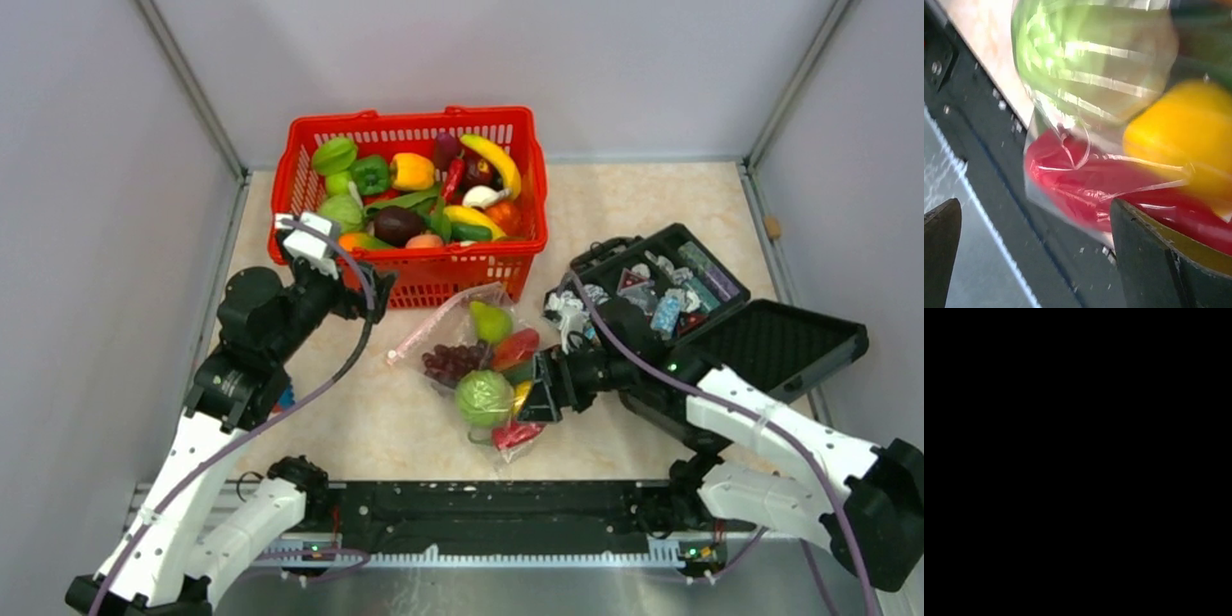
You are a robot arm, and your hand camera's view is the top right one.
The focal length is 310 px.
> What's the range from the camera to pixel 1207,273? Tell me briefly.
In camera coordinates, pixel 1207,273 has a depth of 6.9cm.
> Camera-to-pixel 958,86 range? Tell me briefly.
The distance between the lens and pixel 958,86 is 37.4cm.
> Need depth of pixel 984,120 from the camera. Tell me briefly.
From the viewpoint of this photo, pixel 984,120 is 35.2cm away.
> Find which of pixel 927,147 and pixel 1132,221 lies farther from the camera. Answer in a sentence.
In terms of distance to the camera, between pixel 927,147 and pixel 1132,221 the larger belongs to pixel 927,147.
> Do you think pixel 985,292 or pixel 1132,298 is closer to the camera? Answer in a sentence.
Checking pixel 985,292 against pixel 1132,298, the one with less depth is pixel 1132,298.
